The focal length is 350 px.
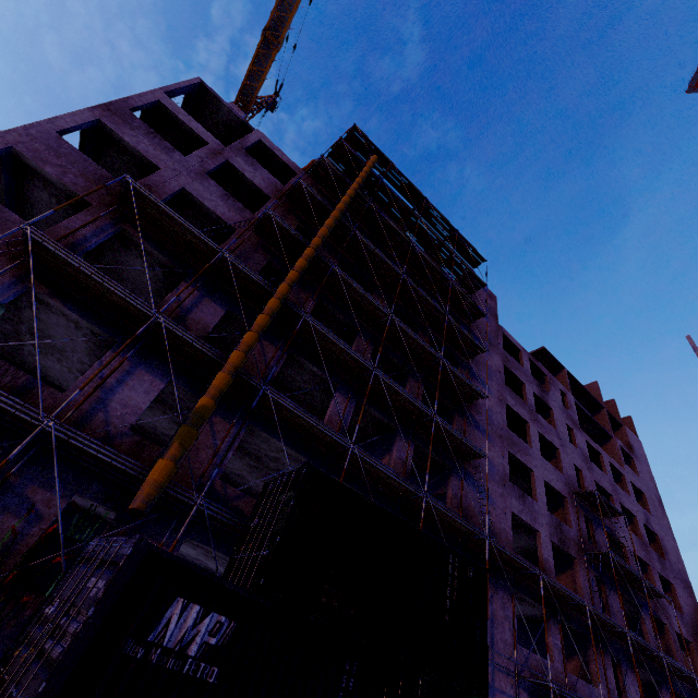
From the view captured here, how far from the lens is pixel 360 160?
25.1 meters

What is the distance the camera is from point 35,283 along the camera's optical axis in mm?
10695

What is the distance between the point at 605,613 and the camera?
873 inches

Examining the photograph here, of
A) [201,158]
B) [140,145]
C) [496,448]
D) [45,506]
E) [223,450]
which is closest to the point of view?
[45,506]

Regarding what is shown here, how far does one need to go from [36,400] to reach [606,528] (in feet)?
116

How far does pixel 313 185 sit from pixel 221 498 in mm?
19374

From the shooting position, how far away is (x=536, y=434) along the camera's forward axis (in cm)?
2648

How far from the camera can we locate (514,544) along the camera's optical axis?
24594 millimetres

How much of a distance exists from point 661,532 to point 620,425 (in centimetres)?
1183

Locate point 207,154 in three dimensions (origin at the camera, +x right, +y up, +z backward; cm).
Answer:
(-726, 1001, -1794)

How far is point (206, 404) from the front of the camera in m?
9.28

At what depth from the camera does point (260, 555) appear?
7.04 m

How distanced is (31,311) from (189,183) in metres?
8.38

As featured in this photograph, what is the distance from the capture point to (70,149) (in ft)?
43.8

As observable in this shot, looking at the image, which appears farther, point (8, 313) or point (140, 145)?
point (140, 145)

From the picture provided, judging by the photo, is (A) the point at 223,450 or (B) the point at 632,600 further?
(B) the point at 632,600

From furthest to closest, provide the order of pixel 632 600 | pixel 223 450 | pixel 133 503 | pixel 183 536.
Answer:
pixel 632 600 → pixel 223 450 → pixel 183 536 → pixel 133 503

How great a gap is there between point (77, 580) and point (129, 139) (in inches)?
670

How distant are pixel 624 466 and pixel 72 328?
45737 millimetres

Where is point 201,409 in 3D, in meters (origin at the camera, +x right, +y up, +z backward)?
(-3.86, -1.58, -9.11)

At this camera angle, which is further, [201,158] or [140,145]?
[201,158]

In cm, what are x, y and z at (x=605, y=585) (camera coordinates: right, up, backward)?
(1701, -1563, -2311)

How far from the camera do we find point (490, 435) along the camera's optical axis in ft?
73.9
